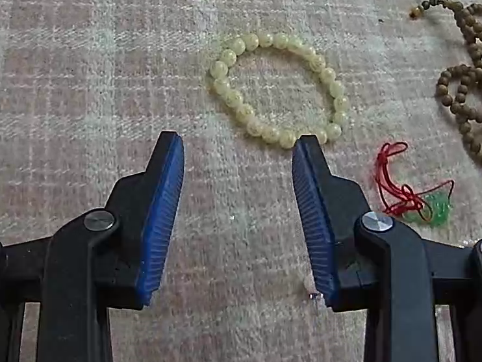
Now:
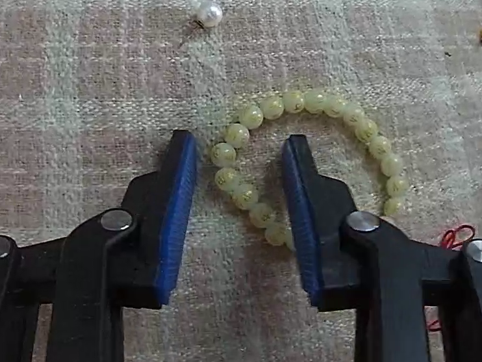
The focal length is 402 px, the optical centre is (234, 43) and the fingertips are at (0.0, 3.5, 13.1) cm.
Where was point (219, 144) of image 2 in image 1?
[215, 61]
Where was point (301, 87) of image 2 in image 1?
[270, 32]
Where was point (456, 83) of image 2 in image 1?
[388, 41]
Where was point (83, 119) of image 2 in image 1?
[118, 43]
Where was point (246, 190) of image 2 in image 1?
[234, 93]
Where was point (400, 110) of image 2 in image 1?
[344, 53]
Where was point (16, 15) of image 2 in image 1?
out of view
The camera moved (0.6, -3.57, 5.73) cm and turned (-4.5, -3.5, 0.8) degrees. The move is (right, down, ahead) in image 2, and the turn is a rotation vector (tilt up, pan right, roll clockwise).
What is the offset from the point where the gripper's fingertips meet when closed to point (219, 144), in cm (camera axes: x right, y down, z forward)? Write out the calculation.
In image 1: (215, 61)
Lens distortion: small
Without the rotation = (215, 61) rotated by (4.5, 3.5, -0.8) degrees = (240, 29)
Parallax in y = 29 − 144 = -115 px
Pixels from centre = 29 − 43 = -14 px
Depth = (focal length × move down − pixels from centre × move ahead) / parallax = (402 × (-3.57) − (-14) × 5.73) / (-115) = (-1435.14 − (-80.22)) / (-115) = -1354.92 / (-115) = 11.8 cm
Right of the camera = (x − centre x) × depth / focal length = (219 − 234) × 11.8 / 402 = -0.4 cm
Down from the camera = (y − centre y) × depth / focal length = (144 − 43) × 11.8 / 402 = 3.0 cm
From the fingertips = (right, down, depth) − fingertips = (-0.4, 3.0, 11.8) − (0.0, 3.5, 13.1) = (-0.4, -0.5, -1.3) cm
Between the fingers? yes
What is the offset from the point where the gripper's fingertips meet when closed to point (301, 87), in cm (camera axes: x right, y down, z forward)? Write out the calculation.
In image 1: (270, 32)
Lens distortion: small
Without the rotation = (270, 32) rotated by (4.5, 3.5, -0.8) degrees = (295, -1)
Parallax in y = -1 − 87 = -88 px
Pixels from centre = -1 − 43 = -44 px
Depth = (focal length × move down − pixels from centre × move ahead) / parallax = (402 × (-3.57) − (-44) × 5.73) / (-88) = (-1435.14 − (-252.12)) / (-88) = -1183.02 / (-88) = 13.4 cm
Right of the camera = (x − centre x) × depth / focal length = (301 − 234) × 13.4 / 402 = 2.2 cm
Down from the camera = (y − centre y) × depth / focal length = (87 − 43) × 13.4 / 402 = 1.5 cm
From the fingertips = (right, down, depth) − fingertips = (2.2, 1.5, 13.4) − (0.0, 3.5, 13.1) = (2.2, -2.0, 0.3) cm
Between the fingers? no
